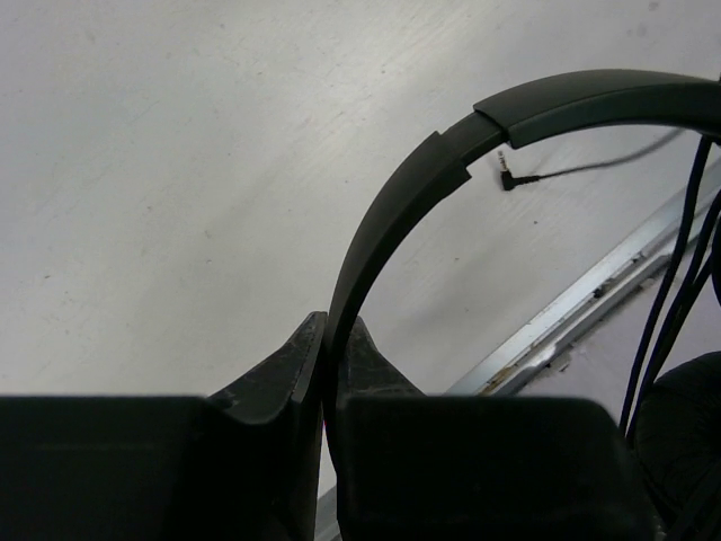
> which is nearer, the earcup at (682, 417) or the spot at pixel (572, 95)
spot at pixel (572, 95)
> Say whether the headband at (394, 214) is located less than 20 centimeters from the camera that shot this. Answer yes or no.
yes
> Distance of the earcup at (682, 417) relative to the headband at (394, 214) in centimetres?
13.5
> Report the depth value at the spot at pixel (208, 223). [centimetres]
31.3
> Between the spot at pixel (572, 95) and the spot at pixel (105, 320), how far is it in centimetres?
33.7
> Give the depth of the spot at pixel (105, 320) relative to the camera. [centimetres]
32.7
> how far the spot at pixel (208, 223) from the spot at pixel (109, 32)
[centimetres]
14.2
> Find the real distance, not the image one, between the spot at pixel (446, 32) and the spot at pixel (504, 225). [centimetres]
13.4
